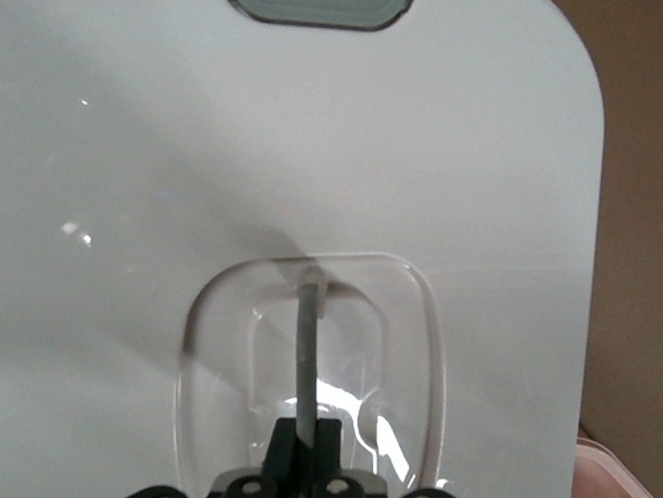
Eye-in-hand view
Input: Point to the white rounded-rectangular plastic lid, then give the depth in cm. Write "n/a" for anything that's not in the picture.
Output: 72,213, 16 centimeters
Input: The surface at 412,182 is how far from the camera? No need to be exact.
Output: Its depth is about 18 centimeters.
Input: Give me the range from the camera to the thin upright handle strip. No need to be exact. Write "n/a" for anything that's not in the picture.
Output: That's 16 centimeters.
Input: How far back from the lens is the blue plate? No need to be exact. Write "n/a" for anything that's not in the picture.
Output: n/a
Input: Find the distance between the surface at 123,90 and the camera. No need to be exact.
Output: I'd say 16 centimeters.
